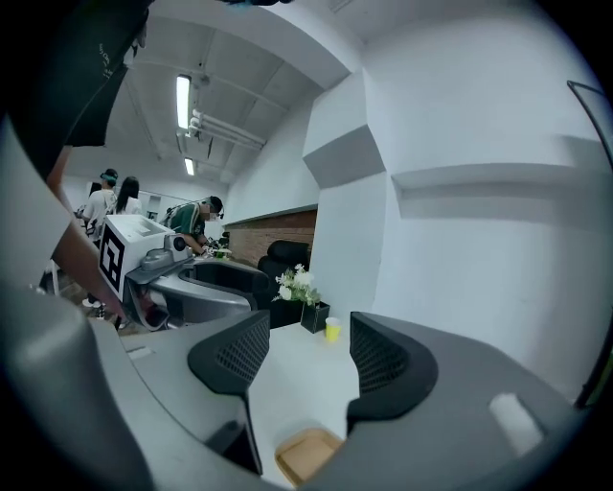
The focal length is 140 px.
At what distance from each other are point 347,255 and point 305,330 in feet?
1.261

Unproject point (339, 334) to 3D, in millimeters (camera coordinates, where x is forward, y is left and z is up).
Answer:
(578, -139, -406)

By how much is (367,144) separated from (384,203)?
0.820ft

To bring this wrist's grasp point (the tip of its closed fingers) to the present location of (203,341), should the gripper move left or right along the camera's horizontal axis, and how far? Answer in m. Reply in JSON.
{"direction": "left", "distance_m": 0.039}

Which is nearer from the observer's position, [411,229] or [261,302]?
[411,229]

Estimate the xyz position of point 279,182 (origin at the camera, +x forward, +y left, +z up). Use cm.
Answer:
(145.1, 30.6, 63.6)

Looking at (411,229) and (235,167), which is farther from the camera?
(235,167)

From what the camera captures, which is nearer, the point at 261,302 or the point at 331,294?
the point at 331,294

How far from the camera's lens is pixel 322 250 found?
754 mm

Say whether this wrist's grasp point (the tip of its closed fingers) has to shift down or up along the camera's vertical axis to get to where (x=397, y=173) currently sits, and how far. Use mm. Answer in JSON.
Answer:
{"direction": "up", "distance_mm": 338}

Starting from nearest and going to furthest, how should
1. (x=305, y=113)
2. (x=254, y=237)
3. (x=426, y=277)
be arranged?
1. (x=426, y=277)
2. (x=305, y=113)
3. (x=254, y=237)

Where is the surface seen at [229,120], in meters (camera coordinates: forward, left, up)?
(2.002, 1.450, 2.257)

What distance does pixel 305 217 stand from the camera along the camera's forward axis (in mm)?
1235

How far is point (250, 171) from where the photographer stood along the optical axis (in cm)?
258.4

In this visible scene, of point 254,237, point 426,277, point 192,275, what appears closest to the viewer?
point 192,275

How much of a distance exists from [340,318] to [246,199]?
2435mm

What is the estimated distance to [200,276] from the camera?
0.527ft

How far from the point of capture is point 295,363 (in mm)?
383

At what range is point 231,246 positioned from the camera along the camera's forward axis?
3585 millimetres

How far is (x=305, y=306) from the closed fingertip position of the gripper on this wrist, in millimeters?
572

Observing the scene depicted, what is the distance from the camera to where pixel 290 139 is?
1438mm

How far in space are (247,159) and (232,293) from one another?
12.732 ft

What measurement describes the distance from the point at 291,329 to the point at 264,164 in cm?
216.0

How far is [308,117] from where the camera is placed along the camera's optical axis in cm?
121.6

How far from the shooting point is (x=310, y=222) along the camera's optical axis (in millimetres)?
1166

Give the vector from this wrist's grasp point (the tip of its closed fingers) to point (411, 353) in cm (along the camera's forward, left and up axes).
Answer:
(-6.5, -4.8, 0.9)

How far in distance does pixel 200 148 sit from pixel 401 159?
3809 mm
